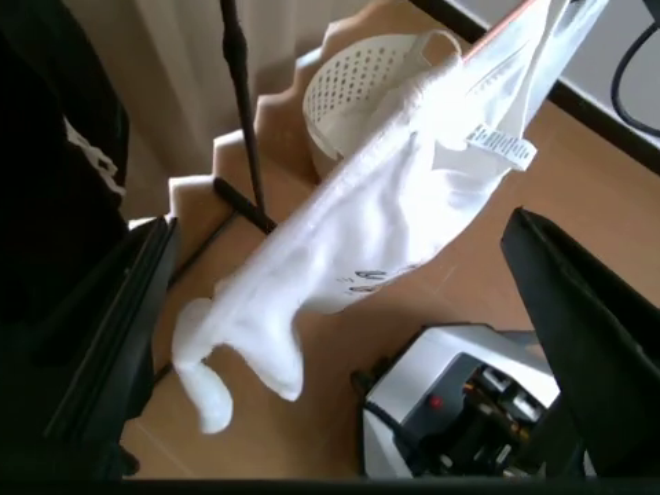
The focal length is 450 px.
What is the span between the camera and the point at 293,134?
1.48 m

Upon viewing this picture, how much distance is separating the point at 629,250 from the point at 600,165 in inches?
11.32

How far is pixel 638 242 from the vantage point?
1.40 meters

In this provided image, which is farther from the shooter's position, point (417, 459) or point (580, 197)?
point (580, 197)

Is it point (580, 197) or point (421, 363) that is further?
point (580, 197)

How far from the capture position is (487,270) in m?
1.37

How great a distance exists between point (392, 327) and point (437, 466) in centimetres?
39.5

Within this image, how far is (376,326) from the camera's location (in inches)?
51.83

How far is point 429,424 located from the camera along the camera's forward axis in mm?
1041

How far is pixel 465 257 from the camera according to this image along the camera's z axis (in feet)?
4.53

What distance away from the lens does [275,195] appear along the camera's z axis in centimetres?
141.5

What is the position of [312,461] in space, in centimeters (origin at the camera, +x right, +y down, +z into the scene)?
(-4.9, 58.5, 121.2)

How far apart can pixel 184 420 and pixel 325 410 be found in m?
0.39

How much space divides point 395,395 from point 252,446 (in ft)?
1.50

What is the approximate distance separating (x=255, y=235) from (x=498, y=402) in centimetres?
80.5

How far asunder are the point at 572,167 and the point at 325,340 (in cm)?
97.1

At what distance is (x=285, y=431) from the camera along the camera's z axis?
4.028 ft

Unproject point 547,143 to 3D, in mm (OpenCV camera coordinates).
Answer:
(710, -341, 1490)

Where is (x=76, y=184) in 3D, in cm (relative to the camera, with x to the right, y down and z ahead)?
(-26.1, -6.5, 44.2)

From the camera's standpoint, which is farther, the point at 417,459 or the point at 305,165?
the point at 305,165

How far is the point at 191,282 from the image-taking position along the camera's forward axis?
4.292ft
